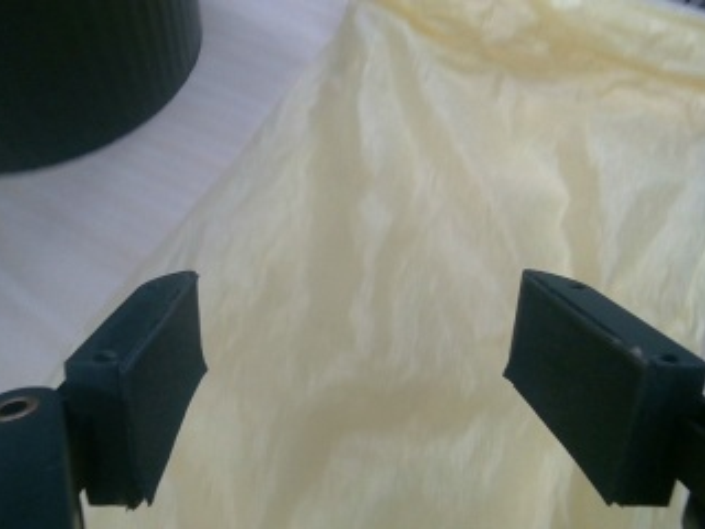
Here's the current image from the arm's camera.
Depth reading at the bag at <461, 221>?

9 inches.

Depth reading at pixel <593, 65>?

11 inches.

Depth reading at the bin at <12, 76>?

7 inches.

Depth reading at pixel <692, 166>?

10 inches.

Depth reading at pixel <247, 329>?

7 inches.

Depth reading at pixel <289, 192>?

9 inches.

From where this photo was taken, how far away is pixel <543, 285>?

4 inches.

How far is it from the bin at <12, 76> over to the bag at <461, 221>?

8 inches.

